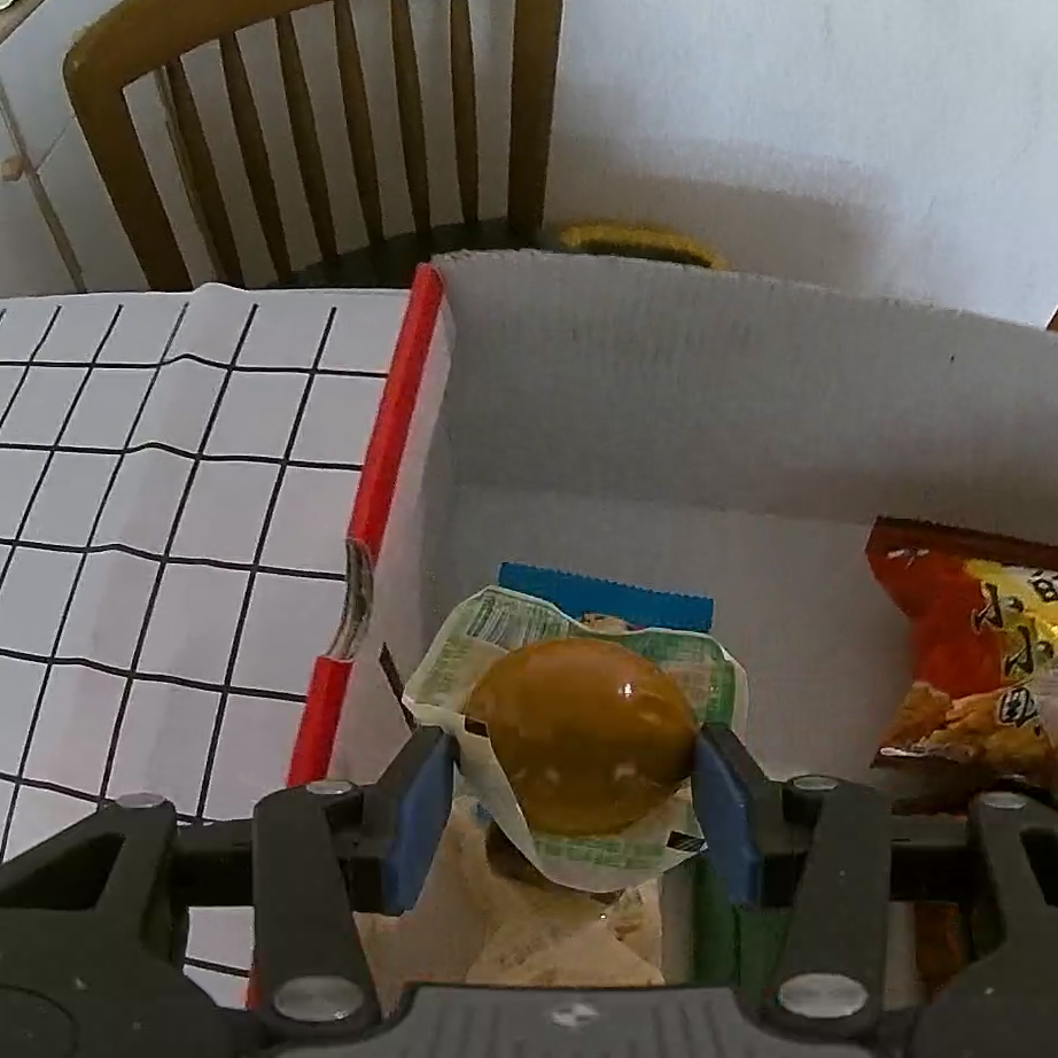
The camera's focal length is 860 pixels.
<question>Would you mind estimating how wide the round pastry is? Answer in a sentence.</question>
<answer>The breadth of the round pastry is about 1.3in.</answer>
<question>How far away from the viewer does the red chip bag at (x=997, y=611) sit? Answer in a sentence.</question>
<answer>From where the picture was taken, the red chip bag at (x=997, y=611) is about 9.7in away.</answer>
